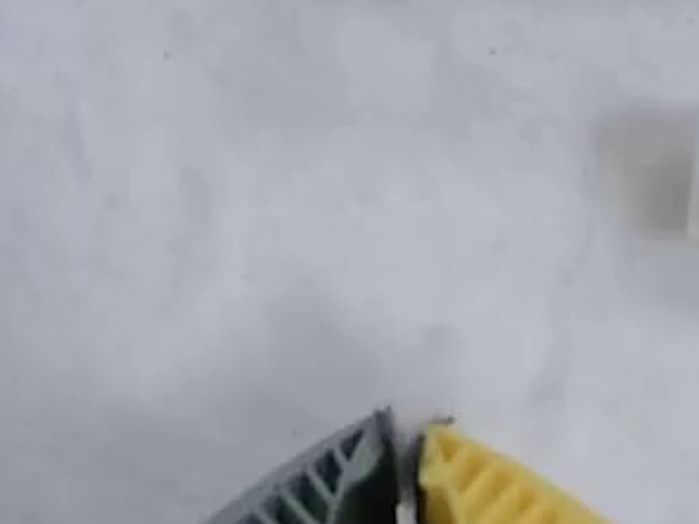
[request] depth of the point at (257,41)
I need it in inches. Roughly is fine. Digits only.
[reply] 7
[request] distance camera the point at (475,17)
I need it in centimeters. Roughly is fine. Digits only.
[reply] 16
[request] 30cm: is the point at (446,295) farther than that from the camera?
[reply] No.
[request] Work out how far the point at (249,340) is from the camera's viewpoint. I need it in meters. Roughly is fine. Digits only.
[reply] 0.16
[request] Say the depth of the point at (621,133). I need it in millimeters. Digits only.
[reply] 154
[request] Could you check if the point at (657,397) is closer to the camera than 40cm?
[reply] Yes.
